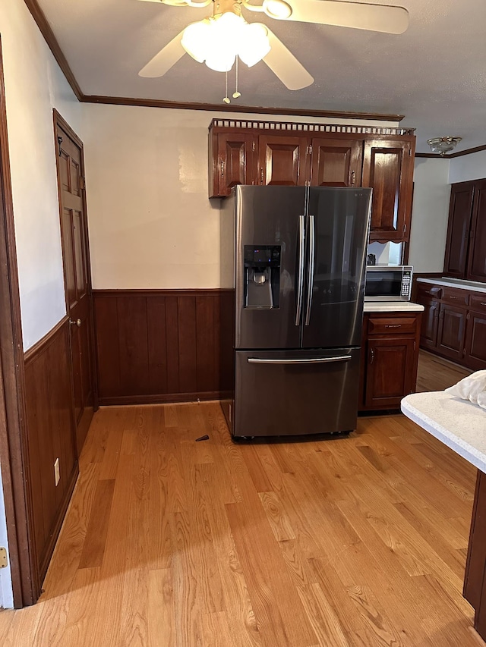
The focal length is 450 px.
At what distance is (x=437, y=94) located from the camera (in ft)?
10.5

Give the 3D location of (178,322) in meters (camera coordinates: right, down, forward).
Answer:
(-0.55, -0.01, 3.85)

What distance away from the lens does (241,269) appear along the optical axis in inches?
115

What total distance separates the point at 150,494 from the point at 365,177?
9.09 ft

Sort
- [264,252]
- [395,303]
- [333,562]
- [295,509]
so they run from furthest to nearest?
1. [395,303]
2. [264,252]
3. [295,509]
4. [333,562]

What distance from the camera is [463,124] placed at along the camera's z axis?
409 cm

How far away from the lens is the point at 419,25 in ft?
7.09

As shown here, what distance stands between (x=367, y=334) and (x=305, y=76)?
6.52ft

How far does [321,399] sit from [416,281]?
10.5 feet

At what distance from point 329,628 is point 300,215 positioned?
2219 mm

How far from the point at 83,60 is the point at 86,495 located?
8.28ft

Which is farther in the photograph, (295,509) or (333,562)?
(295,509)

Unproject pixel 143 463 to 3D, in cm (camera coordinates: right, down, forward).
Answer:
(-64, 90, 289)

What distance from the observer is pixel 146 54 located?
258 centimetres

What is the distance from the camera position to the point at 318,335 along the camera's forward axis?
311 centimetres

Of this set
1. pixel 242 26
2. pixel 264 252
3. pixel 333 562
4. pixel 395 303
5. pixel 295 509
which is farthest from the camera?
pixel 395 303

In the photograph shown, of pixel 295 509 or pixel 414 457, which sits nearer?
pixel 295 509

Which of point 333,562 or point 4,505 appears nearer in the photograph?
point 4,505

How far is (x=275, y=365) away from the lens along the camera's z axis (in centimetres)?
306

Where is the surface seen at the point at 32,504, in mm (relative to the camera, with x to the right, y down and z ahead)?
(-834, 715, 1788)

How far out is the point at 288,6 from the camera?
1542mm

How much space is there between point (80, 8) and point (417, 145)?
405 centimetres

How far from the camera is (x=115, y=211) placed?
360cm
